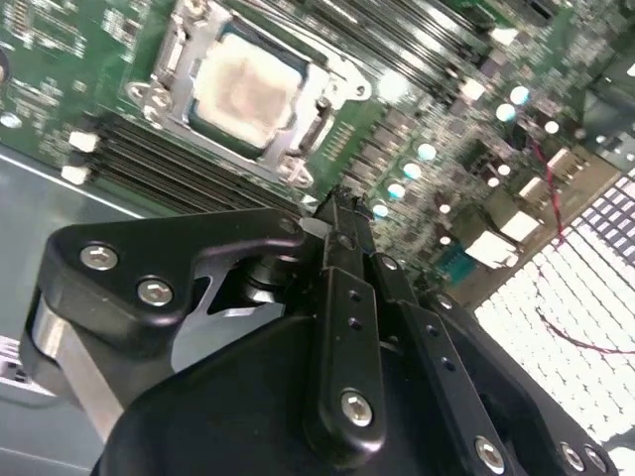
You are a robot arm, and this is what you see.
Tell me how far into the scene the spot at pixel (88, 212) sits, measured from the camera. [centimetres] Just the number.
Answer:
20.8
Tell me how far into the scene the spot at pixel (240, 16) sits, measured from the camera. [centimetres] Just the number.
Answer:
17.0
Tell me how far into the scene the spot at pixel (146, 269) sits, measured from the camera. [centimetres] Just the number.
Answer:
7.3
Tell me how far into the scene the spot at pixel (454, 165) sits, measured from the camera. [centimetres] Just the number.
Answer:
21.3
